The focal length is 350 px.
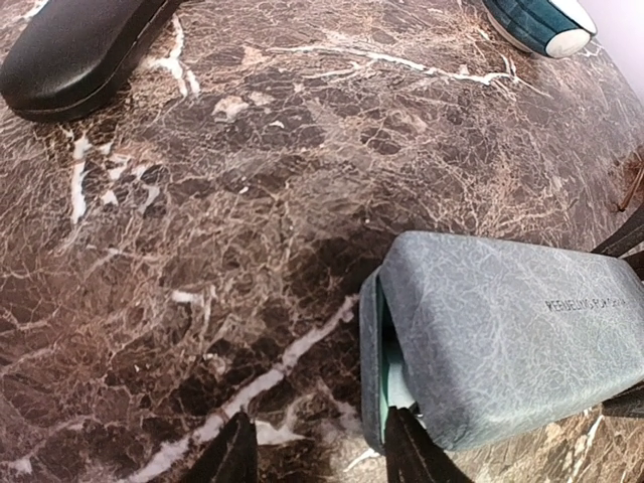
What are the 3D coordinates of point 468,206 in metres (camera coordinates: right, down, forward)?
(0.075, -0.017, 0.156)

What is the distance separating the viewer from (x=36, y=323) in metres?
0.094

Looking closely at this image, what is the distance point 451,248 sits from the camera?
0.331 feet

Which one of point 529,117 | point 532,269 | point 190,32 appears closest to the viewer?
point 532,269

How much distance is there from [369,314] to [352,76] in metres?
0.122

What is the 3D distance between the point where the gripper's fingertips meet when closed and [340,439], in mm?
25

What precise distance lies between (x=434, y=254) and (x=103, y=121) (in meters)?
0.140

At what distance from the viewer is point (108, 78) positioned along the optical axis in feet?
0.348

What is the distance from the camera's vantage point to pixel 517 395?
0.217ft

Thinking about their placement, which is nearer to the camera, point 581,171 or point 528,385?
point 528,385

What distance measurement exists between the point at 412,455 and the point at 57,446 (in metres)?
0.115

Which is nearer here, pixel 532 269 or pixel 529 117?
pixel 532 269

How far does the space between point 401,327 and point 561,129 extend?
0.774ft

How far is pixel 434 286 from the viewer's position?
0.287 feet

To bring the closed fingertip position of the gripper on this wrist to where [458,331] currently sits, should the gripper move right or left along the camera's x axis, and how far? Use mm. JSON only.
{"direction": "right", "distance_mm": 33}

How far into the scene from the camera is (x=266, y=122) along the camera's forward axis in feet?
0.465

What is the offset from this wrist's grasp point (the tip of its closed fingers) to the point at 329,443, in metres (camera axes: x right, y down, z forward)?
(0.003, 0.017, 0.016)

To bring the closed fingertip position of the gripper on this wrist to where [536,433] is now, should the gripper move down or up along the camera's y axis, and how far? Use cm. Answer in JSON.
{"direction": "down", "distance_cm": 4.0}

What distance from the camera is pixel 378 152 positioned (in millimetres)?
152

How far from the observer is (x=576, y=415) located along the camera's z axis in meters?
0.137

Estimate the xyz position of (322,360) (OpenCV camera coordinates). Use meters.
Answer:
(0.003, 0.042, 0.117)

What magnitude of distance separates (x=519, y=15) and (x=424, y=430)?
0.279 metres

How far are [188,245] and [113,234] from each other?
2.9cm

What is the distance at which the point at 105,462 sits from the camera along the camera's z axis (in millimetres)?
87

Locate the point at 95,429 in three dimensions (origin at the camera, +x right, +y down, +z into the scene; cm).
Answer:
(-7.4, 6.3, 8.9)

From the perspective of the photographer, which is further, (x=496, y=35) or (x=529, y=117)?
(x=496, y=35)

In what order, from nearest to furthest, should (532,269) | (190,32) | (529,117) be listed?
(532,269)
(190,32)
(529,117)
